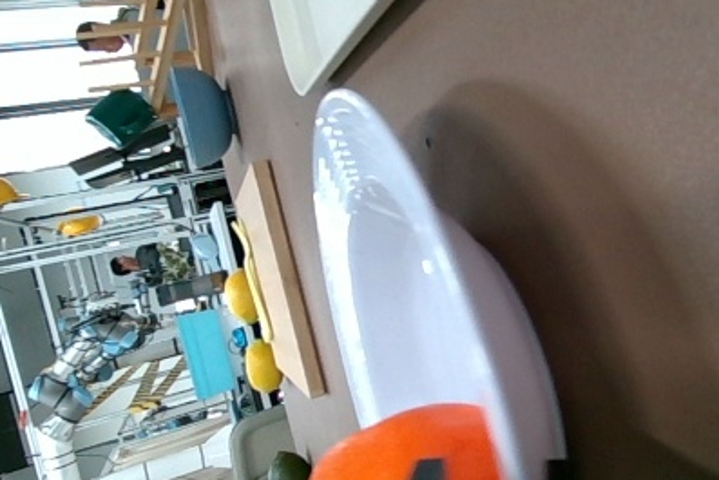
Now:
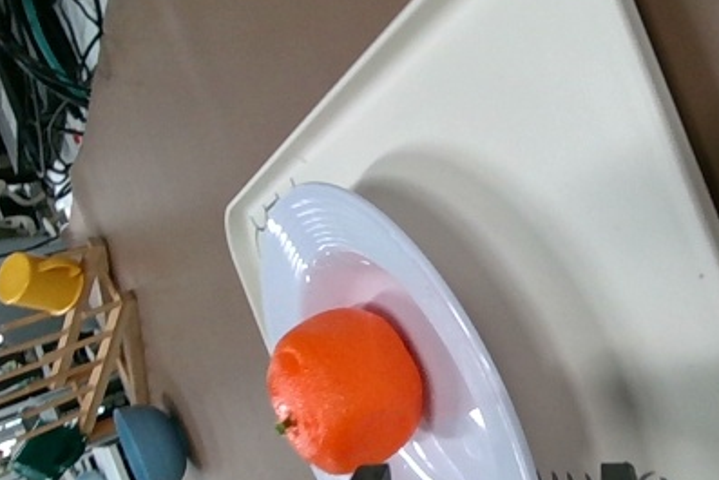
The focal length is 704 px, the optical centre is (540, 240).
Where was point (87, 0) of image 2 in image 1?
out of view
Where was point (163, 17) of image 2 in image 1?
out of view
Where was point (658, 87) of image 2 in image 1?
out of view
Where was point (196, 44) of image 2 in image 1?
out of view
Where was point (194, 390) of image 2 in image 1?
[229, 24]
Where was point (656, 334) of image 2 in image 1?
out of view
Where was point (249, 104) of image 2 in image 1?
out of view
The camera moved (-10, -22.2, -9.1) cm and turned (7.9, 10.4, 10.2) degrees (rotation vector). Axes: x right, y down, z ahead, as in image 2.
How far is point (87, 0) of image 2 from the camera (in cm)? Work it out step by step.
Same point in image 1: out of view, so can't triangulate
Estimated depth ≈ 62.8 cm
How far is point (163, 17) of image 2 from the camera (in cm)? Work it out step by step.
Same point in image 1: out of view, so can't triangulate
Estimated depth ≈ 48.6 cm
